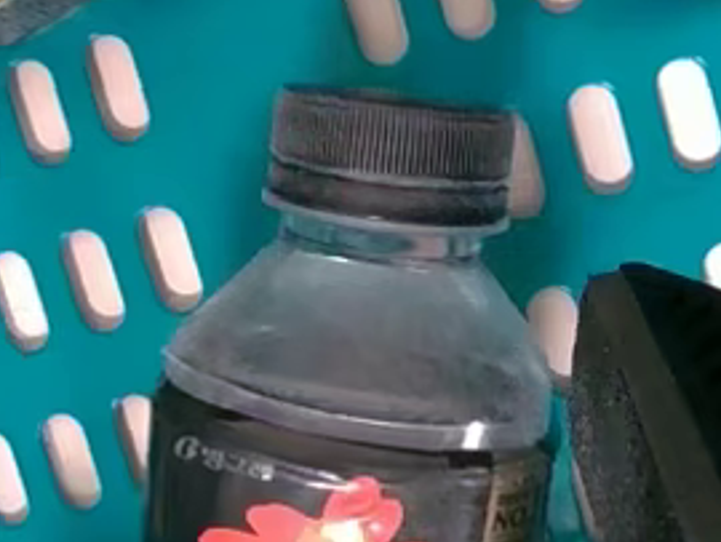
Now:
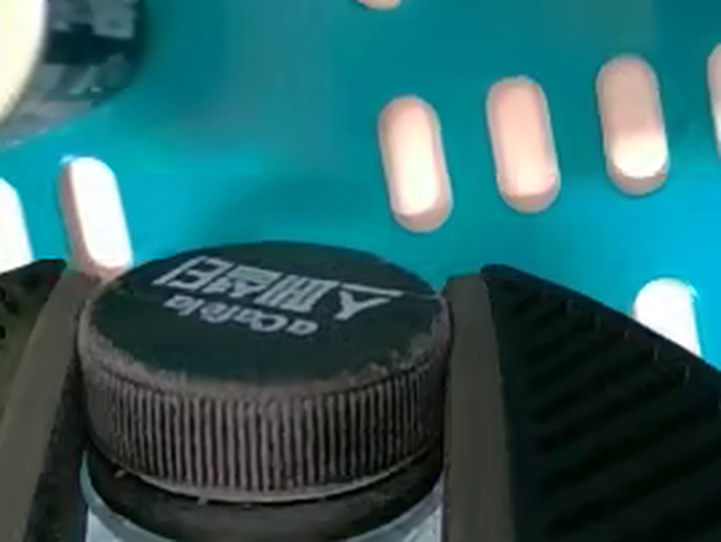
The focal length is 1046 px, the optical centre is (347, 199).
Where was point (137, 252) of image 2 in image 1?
[153, 111]
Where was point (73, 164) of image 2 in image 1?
[95, 41]
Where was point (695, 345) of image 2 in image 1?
[622, 134]
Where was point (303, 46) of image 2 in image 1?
out of view
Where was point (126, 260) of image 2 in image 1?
[145, 119]
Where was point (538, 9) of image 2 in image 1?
out of view
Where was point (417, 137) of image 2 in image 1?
out of view
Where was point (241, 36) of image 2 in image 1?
out of view
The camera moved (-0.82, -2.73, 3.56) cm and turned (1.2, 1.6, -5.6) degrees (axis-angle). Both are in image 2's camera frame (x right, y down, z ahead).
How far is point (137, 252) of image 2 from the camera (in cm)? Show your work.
Same point in image 1: (153, 111)
Lens distortion: small
With the camera's turn undone = (153, 111) rotated by (-1.2, -1.6, 5.6) degrees = (132, 113)
Disparity in y = 113 − 252 = -139 px
Pixels from centre = 113 − 199 = -86 px
Depth = (focal length × move down − pixels from centre × move ahead) ÷ disparity = (1046 × (-2.73) − (-86) × 3.56) ÷ (-139) = (-2855.58 − (-306.16)) ÷ (-139) = -2549.42 ÷ (-139) = 18.3 cm
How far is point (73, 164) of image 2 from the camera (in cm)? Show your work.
Same point in image 1: (95, 41)
Lens distortion: small
With the camera's turn undone = (95, 41) rotated by (-1.2, -1.6, 5.6) degrees = (80, 37)
Disparity in y = 37 − 164 = -127 px
Pixels from centre = 37 − 199 = -162 px
Depth = (focal length × move down − pixels from centre × move ahead) ÷ disparity = (1046 × (-2.73) − (-162) × 3.56) ÷ (-127) = (-2855.58 − (-576.72)) ÷ (-127) = -2278.86 ÷ (-127) = 17.9 cm
